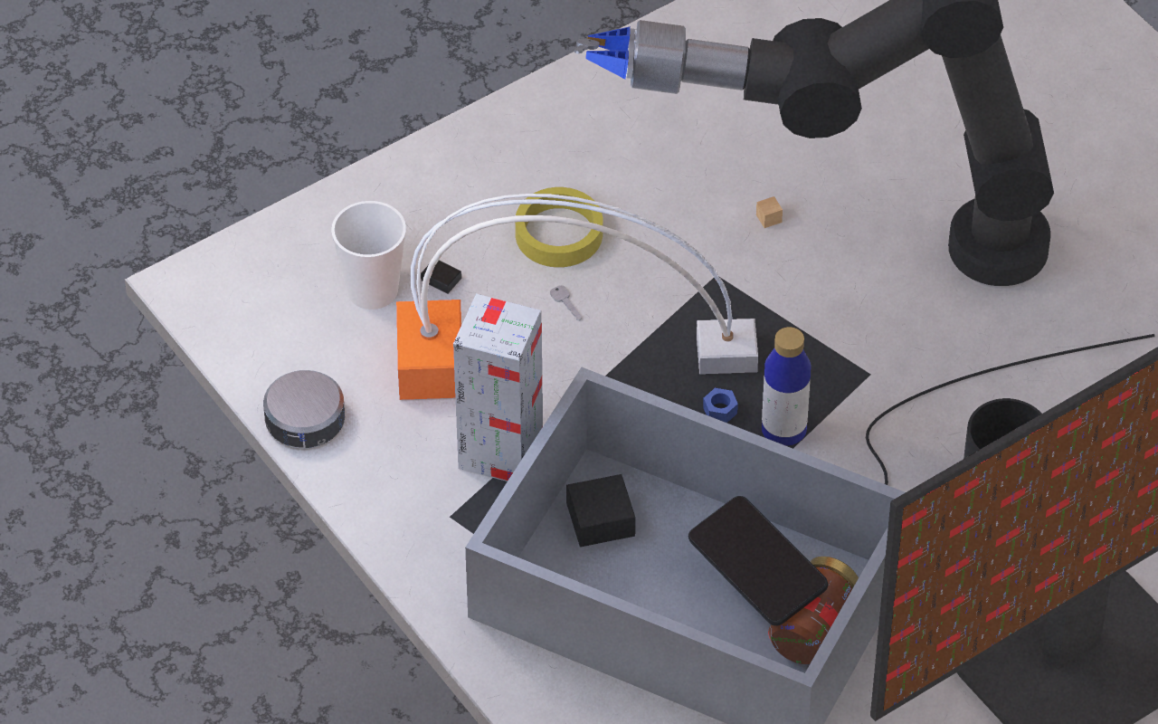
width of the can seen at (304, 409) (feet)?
0.3 feet
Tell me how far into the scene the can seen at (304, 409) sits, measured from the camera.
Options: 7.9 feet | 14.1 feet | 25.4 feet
14.1 feet
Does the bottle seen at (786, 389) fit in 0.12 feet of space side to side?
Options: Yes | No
No
